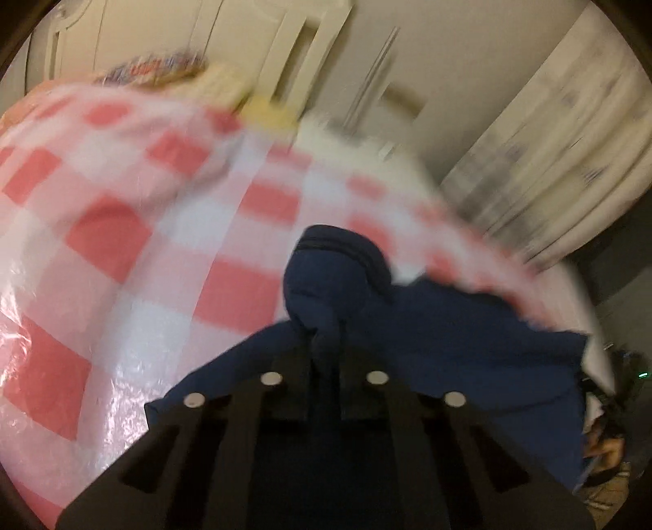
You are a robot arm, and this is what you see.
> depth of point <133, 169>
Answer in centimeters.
It's 14.5 cm away.
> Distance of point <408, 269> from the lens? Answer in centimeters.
Maybe 25.9 cm.
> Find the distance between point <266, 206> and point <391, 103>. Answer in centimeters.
I'd say 85.0 cm.
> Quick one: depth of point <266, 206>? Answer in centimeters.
That's 22.5 cm.
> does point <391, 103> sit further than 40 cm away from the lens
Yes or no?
Yes
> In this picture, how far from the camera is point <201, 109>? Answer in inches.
Somewhere near 8.8 in.
